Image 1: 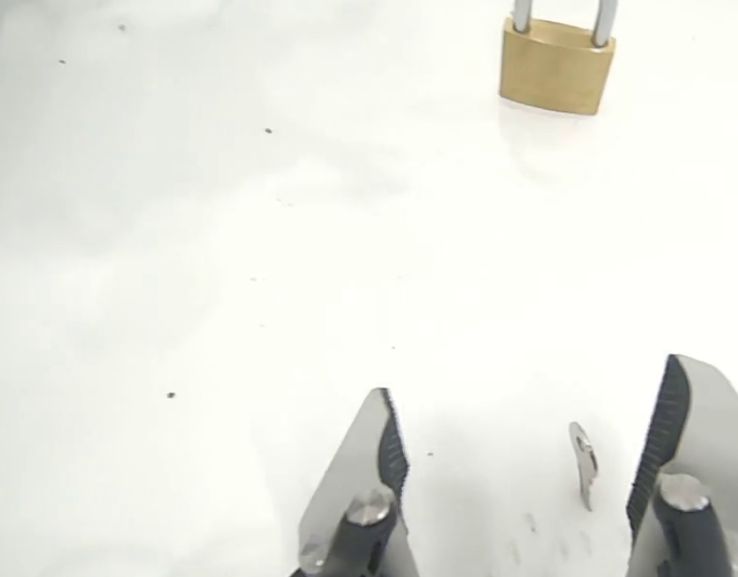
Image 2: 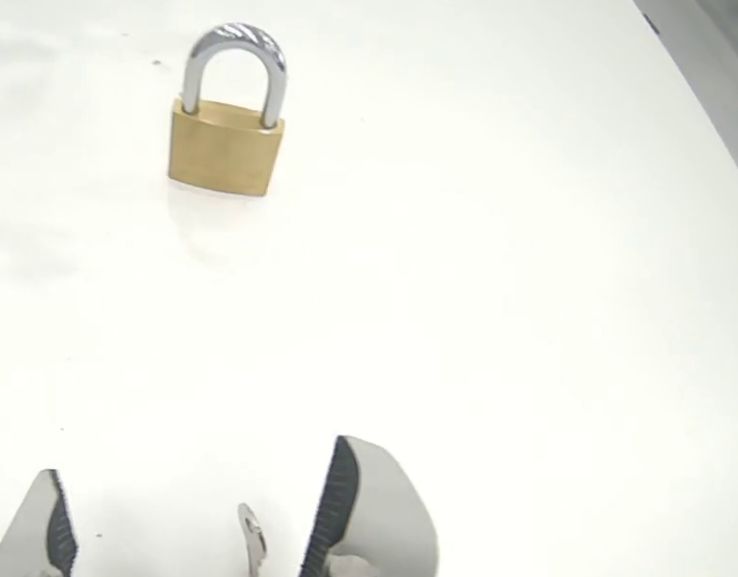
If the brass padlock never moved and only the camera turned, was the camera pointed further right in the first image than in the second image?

no

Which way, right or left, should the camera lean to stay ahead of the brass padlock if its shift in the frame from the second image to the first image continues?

right

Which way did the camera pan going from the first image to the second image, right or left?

right

